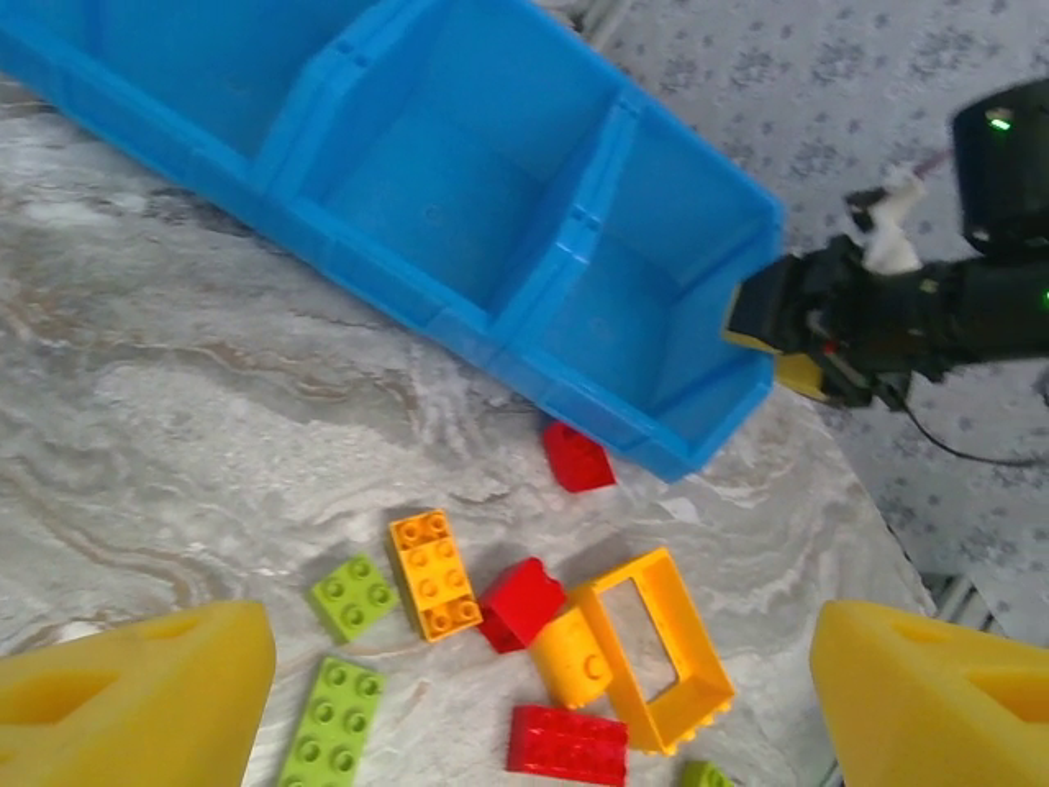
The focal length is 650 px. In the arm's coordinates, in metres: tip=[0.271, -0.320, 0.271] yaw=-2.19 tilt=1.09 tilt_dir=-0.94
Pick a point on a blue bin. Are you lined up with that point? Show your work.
Blue bin: pixel (410, 287)
Where the gripper would land if lowered straight down: (247, 737)
Offset right in the image ≈ 0.028 m
Offset up in the image ≈ 0.221 m
Image right, in the arm's axes = (cos(yaw), sin(yaw)) = (cos(-2.19), sin(-2.19)) = (-0.580, -0.814)
Image up, in the arm's axes = (-sin(yaw), cos(yaw)) = (0.814, -0.580)
Move = offset right × image right + offset up × image up = 0.028 × (-0.580, -0.814) + 0.221 × (0.814, -0.580) = (0.164, -0.151) m
Target = tip + move = (0.271, -0.320) + (0.164, -0.151) = (0.435, -0.471) m
Length of the move = √(0.164² + (-0.151)²) = 0.223 m
Lined up (within 0.02 m)? 0.223 ≥ 0.02, so no
